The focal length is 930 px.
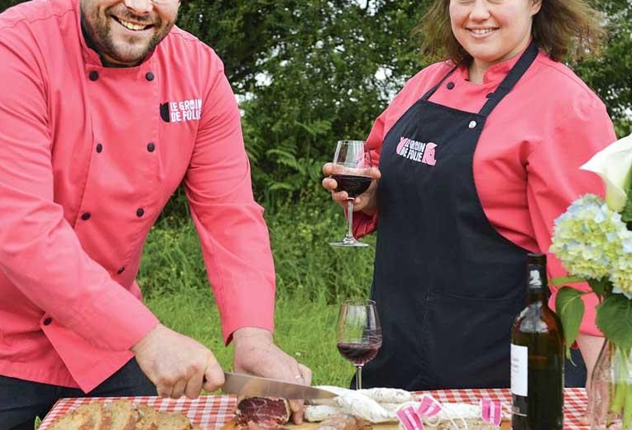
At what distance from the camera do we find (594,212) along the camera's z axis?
1850 mm

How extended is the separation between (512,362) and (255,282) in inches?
36.8

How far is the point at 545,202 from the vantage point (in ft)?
8.37

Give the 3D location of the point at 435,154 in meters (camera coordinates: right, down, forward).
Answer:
(0.37, -0.19, 2.88)

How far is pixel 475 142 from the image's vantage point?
277 cm

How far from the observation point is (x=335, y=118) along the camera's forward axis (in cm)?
749

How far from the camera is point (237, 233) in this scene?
2.84 meters

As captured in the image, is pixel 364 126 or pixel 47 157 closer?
pixel 47 157

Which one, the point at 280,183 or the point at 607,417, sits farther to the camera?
the point at 280,183

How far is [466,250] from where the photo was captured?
2777 mm

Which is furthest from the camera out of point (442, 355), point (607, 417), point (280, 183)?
point (280, 183)

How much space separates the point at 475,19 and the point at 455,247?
2.34ft

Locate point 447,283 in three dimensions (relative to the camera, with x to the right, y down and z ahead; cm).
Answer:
(40, 21, 283)

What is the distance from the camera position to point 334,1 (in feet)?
25.6

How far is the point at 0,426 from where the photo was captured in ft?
8.31

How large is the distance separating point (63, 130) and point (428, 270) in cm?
116

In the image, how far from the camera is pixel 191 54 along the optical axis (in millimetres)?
2875

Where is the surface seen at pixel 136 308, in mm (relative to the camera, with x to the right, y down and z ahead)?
(-430, 225, 2239)

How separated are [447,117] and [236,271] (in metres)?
0.83

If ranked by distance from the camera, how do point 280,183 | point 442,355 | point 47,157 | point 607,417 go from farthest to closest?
1. point 280,183
2. point 442,355
3. point 47,157
4. point 607,417

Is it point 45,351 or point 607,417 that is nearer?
point 607,417

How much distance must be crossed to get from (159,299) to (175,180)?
145 inches

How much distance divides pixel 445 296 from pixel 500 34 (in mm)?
827
